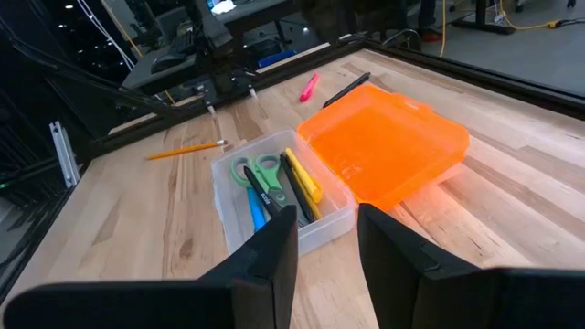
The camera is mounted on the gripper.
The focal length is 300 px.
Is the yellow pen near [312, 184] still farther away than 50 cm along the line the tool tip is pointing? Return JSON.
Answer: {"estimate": false}
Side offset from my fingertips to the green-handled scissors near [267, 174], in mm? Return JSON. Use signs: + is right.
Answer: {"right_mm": -52}
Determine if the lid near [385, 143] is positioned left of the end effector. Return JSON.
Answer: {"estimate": false}
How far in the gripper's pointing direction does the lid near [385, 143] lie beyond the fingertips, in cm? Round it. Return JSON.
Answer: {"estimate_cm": 28}
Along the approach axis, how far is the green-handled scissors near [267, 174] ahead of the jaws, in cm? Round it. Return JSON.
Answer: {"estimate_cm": 27}
